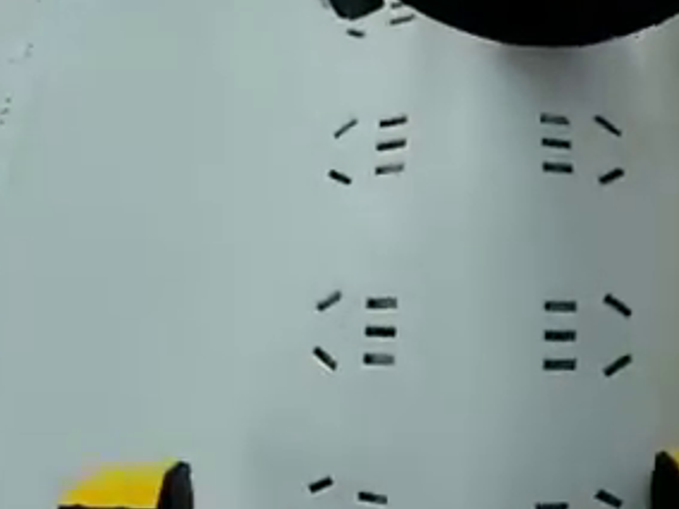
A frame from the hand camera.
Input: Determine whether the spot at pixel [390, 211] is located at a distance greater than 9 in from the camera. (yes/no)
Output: no
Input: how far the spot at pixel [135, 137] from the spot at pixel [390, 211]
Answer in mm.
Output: ~113 mm
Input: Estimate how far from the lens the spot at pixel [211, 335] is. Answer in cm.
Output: ~16.0 cm
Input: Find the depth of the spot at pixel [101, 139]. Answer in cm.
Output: ~19.6 cm
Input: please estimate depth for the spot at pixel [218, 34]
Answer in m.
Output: ~0.189 m
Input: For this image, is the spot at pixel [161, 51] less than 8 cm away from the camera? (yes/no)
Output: no
